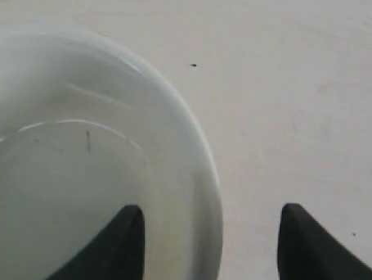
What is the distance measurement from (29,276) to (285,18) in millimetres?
150

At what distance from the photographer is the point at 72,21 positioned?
18.4cm

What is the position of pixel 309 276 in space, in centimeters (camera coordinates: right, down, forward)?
(2.5, 2.7, 8.0)

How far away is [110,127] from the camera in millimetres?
175

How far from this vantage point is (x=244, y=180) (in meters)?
0.164

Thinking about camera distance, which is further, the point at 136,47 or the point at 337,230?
the point at 136,47

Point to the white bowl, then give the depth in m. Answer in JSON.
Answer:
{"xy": [51, 192], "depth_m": 0.173}

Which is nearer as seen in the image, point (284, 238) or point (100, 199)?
point (284, 238)

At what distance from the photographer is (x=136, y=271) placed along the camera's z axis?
0.290 ft

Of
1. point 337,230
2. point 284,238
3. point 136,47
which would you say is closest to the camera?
point 284,238

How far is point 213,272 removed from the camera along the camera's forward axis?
159 millimetres

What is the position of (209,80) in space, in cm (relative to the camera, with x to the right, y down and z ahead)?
(1.0, -2.6, 17.3)

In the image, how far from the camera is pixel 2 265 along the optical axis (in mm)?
171

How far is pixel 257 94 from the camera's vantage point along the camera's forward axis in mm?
169

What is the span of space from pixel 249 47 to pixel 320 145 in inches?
2.03

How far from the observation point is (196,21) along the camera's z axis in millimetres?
177

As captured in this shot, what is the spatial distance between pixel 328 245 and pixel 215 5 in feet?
0.400

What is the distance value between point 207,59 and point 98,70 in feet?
0.157
